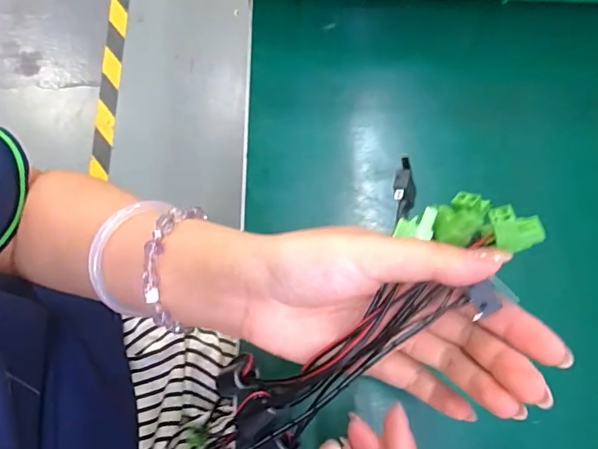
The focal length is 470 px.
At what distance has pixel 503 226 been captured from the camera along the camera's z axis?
176 mm

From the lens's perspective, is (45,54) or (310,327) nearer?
(310,327)

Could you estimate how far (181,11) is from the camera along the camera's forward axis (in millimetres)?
1537

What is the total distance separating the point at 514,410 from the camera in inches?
6.83

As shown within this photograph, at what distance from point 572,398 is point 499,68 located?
0.226 metres

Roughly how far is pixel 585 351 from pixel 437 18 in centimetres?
25.5

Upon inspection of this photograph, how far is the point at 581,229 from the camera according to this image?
301mm

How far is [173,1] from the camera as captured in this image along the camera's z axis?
5.040 feet

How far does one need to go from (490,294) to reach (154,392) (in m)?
0.338

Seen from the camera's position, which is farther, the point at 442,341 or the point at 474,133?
the point at 474,133

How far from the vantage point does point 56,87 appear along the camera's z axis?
4.280ft

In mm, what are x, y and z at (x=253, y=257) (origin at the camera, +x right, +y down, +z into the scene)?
(-19, 14, 197)

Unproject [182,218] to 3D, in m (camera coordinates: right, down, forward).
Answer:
(-0.059, -0.002, 0.244)

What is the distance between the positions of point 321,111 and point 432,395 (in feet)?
0.700

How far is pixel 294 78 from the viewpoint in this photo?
0.349m

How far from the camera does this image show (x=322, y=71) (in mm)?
351

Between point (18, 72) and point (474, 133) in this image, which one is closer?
point (474, 133)

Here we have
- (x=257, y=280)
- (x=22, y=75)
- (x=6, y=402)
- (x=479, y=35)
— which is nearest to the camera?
(x=257, y=280)

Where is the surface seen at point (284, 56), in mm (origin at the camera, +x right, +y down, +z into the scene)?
(-9, -121, 350)

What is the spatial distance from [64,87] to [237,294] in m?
1.308

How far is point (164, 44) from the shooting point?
1.498 metres

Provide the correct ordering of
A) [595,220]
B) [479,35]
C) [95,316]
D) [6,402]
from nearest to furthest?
[6,402] < [595,220] < [479,35] < [95,316]

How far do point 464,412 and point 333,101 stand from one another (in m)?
0.230
